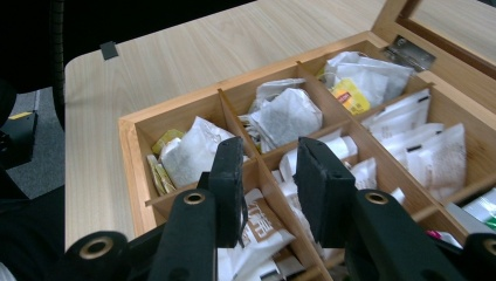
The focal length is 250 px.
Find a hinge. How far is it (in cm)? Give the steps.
Location: (413, 52)
Edges: (391, 45), (428, 68)
Size in pixels = √((428 - 391)² + (68 - 45)²) = 44 px
Physical size ≈ 3.5 cm
Depth = focal length × physical size / size in pixels = 250 × 3.5 / 44 = 19.9 cm
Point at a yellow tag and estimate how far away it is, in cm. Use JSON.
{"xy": [351, 94], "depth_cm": 19.8}
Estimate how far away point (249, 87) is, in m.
0.204
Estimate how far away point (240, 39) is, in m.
0.373
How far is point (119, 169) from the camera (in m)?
0.252
